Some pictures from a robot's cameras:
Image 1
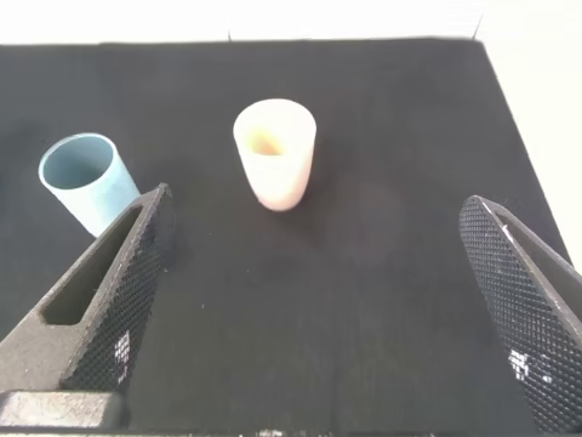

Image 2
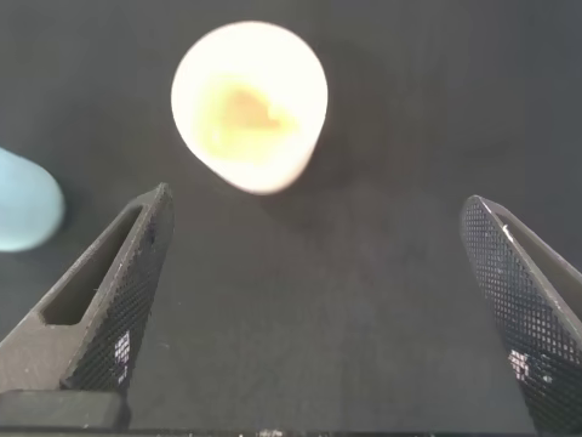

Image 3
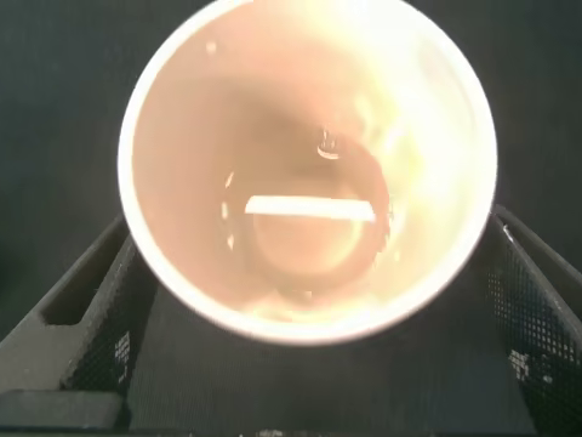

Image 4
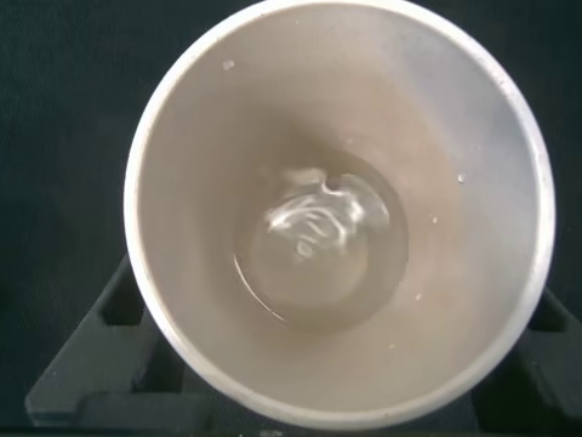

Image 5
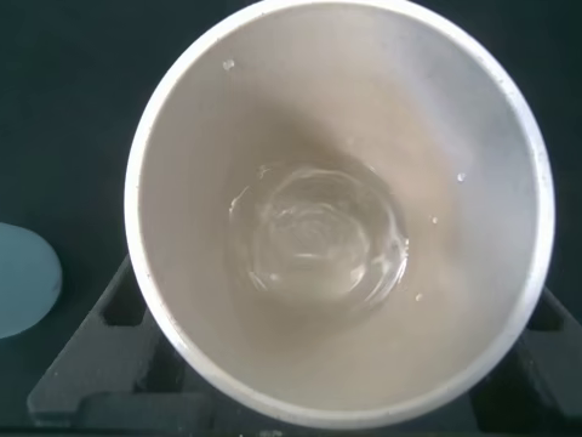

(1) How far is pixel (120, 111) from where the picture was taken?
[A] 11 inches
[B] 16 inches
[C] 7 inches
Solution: A
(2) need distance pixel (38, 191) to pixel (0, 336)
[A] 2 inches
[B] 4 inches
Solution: B
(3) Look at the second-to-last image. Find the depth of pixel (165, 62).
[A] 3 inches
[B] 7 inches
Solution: B
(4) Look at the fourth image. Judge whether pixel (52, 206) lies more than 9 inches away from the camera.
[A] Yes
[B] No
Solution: B
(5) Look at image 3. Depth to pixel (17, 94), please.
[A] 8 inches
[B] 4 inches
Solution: A
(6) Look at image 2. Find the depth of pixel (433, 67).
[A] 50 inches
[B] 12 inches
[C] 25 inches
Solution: B
